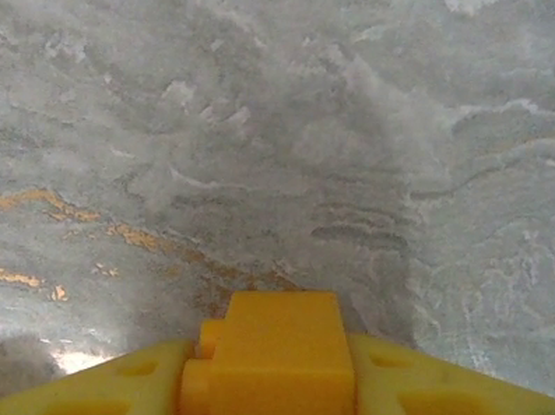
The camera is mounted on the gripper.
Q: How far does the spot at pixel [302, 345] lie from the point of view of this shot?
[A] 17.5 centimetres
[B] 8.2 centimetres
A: B
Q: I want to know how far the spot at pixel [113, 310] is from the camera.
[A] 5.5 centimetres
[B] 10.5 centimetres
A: B
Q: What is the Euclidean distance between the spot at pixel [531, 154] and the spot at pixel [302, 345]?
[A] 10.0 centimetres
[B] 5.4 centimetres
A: B
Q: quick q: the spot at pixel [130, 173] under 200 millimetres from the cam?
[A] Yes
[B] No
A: A
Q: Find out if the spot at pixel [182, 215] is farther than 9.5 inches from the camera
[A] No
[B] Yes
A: A
